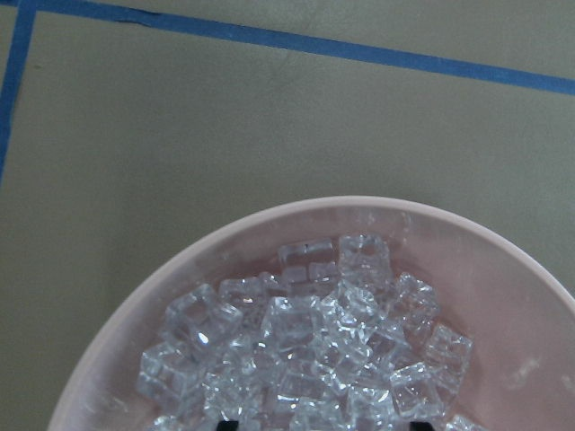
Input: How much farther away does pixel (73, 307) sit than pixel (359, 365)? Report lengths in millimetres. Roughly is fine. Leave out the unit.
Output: 38
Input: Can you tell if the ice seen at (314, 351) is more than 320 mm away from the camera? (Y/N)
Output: N
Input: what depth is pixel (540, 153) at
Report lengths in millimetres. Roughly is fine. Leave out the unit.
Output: 261
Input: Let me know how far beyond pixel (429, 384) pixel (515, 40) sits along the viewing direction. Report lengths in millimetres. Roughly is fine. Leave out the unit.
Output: 71
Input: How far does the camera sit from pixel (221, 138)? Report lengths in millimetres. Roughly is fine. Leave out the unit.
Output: 240
